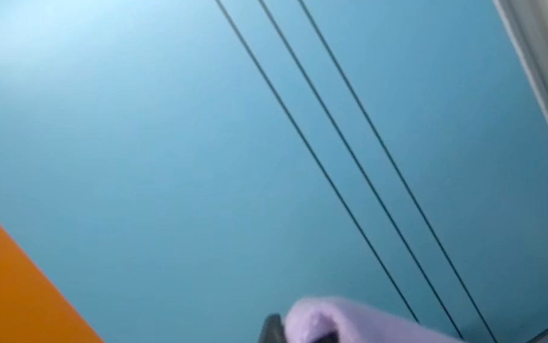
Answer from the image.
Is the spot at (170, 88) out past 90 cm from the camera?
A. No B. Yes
A
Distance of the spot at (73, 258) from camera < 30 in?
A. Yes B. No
A
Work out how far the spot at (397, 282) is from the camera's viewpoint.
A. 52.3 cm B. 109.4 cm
A
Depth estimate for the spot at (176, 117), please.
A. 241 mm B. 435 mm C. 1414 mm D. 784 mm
B
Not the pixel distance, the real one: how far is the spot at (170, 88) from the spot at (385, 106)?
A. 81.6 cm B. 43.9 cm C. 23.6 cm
C
